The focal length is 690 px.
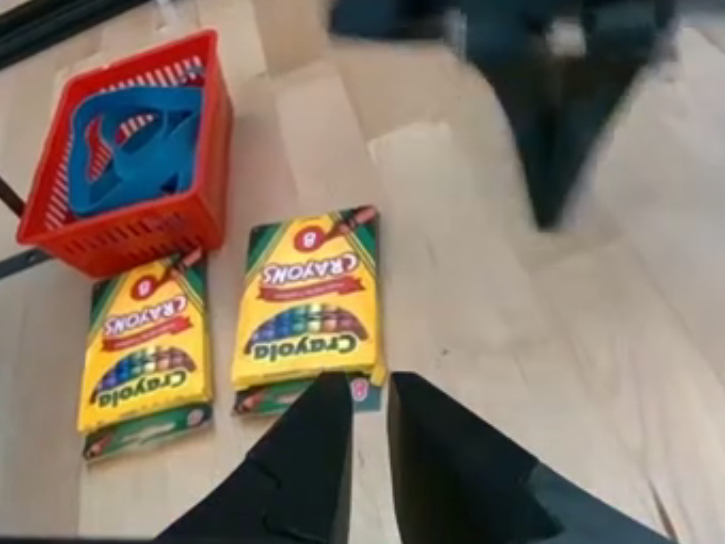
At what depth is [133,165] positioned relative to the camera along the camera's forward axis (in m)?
0.395

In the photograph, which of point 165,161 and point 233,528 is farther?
point 165,161

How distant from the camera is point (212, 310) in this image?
0.348m

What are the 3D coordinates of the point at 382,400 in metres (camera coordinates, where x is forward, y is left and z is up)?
(0.288, -0.008, -0.053)

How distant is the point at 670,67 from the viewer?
365 mm

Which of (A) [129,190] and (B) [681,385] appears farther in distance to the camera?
(A) [129,190]

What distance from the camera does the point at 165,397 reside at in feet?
1.020

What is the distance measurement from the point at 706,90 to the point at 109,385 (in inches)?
12.68

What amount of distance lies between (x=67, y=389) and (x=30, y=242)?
7.9 cm

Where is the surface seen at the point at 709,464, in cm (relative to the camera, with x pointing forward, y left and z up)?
(25.0, -12.0, -6.7)

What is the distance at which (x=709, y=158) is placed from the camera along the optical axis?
0.326 metres

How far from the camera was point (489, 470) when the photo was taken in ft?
0.242

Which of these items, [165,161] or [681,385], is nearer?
[681,385]

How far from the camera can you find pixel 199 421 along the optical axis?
1.003 feet

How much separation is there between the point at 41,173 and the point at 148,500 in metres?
0.196

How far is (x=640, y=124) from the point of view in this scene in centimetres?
34.8

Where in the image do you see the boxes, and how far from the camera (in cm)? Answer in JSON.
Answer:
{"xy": [308, 304], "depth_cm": 31.7}

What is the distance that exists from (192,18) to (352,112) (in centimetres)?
19.8
